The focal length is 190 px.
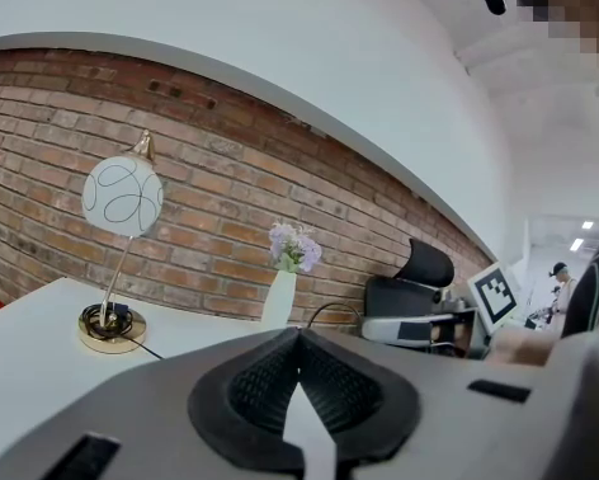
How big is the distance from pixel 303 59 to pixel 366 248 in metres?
0.725

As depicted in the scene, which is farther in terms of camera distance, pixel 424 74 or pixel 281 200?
pixel 424 74

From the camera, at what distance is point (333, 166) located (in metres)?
0.683

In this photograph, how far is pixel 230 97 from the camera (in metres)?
0.501

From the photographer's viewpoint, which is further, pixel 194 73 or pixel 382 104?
pixel 382 104

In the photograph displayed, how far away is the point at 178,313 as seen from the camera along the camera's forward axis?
1.607ft

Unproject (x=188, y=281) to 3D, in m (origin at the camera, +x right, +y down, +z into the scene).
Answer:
(-0.330, 0.125, 0.518)

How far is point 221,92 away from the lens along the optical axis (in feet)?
1.598

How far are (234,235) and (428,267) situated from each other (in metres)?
0.757

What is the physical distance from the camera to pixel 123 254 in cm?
43.2

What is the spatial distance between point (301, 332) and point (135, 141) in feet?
2.137

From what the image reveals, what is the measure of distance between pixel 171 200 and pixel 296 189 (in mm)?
388

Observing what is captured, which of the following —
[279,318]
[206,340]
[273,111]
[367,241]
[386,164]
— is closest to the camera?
[206,340]

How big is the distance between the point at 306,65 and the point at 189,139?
1.340 feet

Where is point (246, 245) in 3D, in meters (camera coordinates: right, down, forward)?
(-0.164, 0.018, 0.583)

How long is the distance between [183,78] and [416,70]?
1028 mm

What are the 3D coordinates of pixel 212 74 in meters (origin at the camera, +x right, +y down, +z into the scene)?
(-0.246, -0.467, 0.408)

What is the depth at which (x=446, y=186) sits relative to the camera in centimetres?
80.7

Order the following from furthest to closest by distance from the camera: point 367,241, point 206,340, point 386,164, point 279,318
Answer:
point 367,241 > point 386,164 > point 279,318 > point 206,340

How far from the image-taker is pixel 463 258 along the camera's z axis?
1295 mm

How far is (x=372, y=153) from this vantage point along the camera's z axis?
63.4cm

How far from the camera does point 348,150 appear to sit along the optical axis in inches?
27.68
